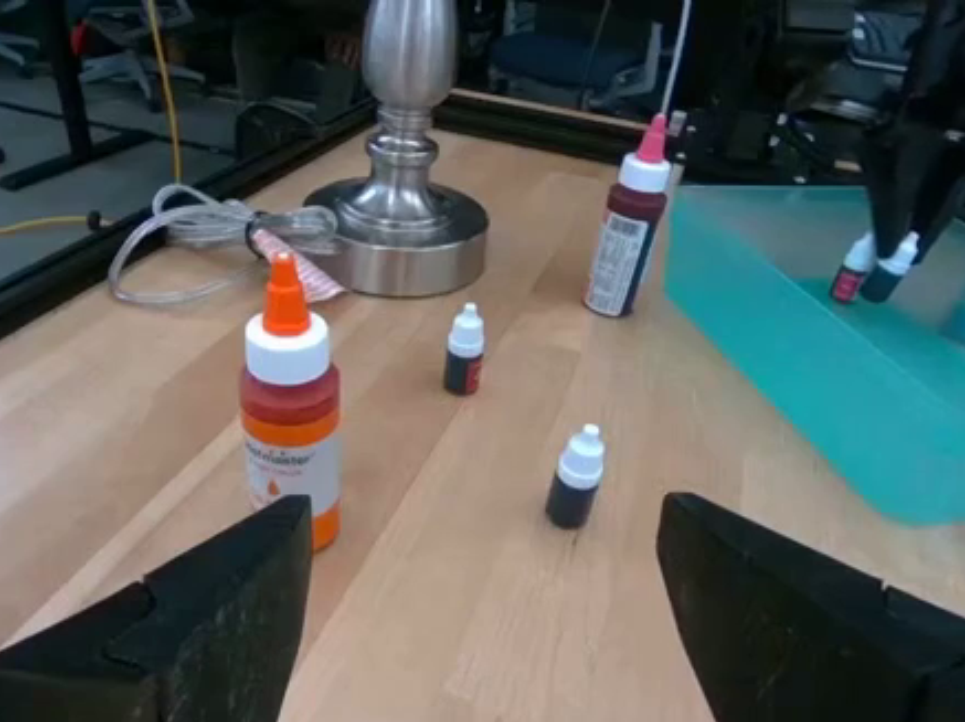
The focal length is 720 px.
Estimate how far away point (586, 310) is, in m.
0.465
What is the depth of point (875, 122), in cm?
44.7
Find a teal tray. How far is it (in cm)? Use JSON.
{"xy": [963, 431], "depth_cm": 28.9}
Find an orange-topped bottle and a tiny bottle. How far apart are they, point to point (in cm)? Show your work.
Orange-topped bottle: at (285, 376), depth ≈ 23.3 cm
Tiny bottle: at (469, 327), depth ≈ 35.8 cm
Difference in the image plane ≈ 7.3 cm
Depth difference = 35.8 - 23.3 = 12.5 cm
Total distance = √(difference in the image plane² + depth difference²) = √(7.3² + 12.5²) = 14.5 cm
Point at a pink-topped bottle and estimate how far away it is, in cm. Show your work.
Pixel: (639, 190)
Edges: (605, 314), (661, 115)
Size in pixels = √((661 - 605)² + (314 - 115)²) = 207 px
Actual size ≈ 12.0 cm
Depth = focal length × actual size / size in pixels = 720 × 12.0 / 207 = 41.7 cm
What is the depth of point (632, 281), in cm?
44.3
